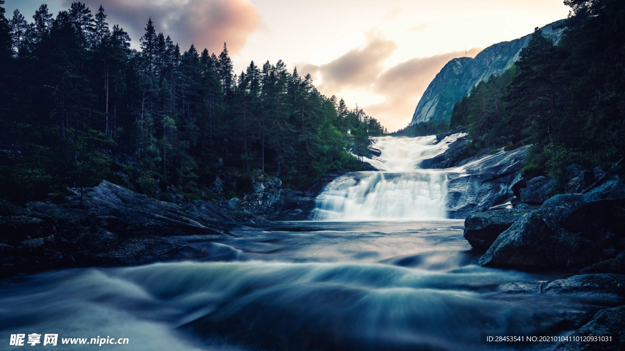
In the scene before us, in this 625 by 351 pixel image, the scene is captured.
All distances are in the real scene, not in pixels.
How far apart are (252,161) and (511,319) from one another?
124 ft

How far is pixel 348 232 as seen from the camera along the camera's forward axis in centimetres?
1747

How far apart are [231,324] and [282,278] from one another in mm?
2876

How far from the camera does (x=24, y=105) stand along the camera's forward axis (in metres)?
32.0

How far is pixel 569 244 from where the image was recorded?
7.00 m

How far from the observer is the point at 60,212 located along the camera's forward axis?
435 inches

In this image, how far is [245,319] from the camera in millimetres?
5613

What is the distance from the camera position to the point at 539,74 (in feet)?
65.9

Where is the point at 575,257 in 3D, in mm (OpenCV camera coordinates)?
(6751, 2104, 6992)

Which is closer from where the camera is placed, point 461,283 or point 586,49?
point 461,283

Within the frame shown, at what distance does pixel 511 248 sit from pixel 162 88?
138 ft

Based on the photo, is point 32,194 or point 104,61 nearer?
point 32,194

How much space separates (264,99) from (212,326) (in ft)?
131

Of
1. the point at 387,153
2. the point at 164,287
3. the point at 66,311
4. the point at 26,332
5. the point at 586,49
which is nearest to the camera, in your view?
the point at 26,332

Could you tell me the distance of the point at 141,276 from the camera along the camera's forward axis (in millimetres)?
8312

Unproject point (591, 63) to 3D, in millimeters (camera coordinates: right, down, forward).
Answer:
(15738, -6312, 15375)

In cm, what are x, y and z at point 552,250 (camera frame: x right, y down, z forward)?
(621, 195, 707)

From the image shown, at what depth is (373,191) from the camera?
103 ft

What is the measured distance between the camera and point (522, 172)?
1964cm

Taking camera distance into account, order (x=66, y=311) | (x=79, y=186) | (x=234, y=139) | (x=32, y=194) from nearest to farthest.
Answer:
(x=66, y=311), (x=32, y=194), (x=79, y=186), (x=234, y=139)

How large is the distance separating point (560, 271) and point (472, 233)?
9.13 feet

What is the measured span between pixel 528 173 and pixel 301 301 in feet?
64.9

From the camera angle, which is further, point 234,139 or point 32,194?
point 234,139
